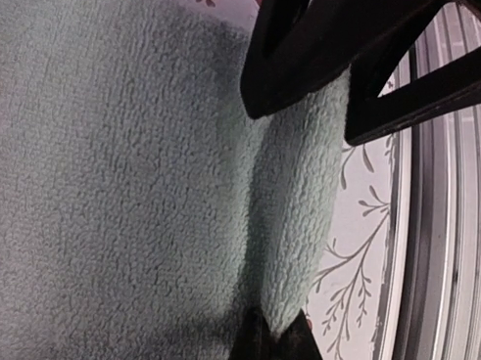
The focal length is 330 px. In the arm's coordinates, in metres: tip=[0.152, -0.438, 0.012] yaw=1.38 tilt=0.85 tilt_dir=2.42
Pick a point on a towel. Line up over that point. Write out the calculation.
Towel: pixel (136, 213)
Where the gripper would land: (273, 320)
Gap right in the image ≈ -0.042 m
Gap up in the image ≈ 0.032 m
Image right, in the arm's axes = (cos(yaw), sin(yaw)) = (cos(1.38), sin(1.38)) = (0.190, 0.982)
Image up, in the arm's axes = (-sin(yaw), cos(yaw)) = (-0.982, 0.190)
Move = gap right × image right + gap up × image up = -0.042 × (0.190, 0.982) + 0.032 × (-0.982, 0.190) = (-0.039, -0.035) m
Target = tip + move = (0.152, -0.438) + (-0.039, -0.035) = (0.113, -0.473) m
Distance to move = √((-0.039)² + (-0.035)²) = 0.052 m
Lined up to begin with (within 0.02 m)? 0.052 ≥ 0.02, so no
